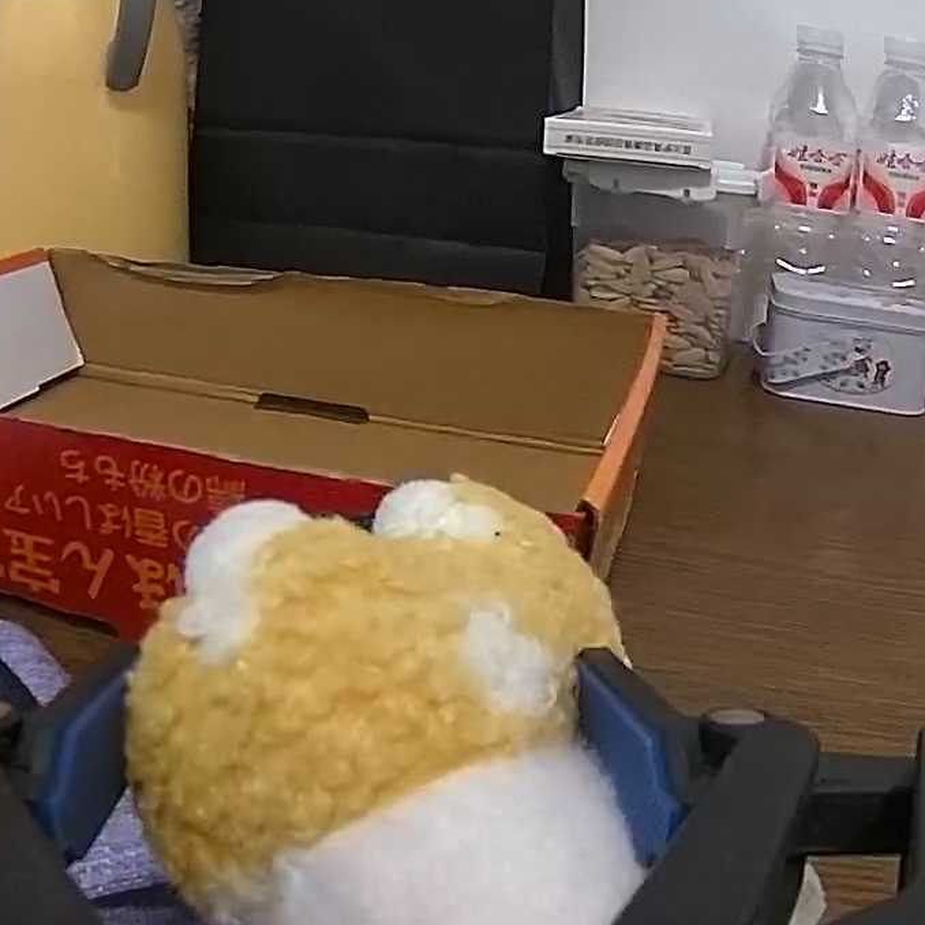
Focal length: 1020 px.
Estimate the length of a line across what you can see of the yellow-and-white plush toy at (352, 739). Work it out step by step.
Real span ≈ 5.2 cm
Edge pixels: (130, 759), (575, 720)
Apparent span = √((575 - 130)² + (759 - 720)²) = 447 px
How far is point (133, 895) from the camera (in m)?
0.187
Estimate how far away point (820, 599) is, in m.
0.337
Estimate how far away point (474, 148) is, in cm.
60.8
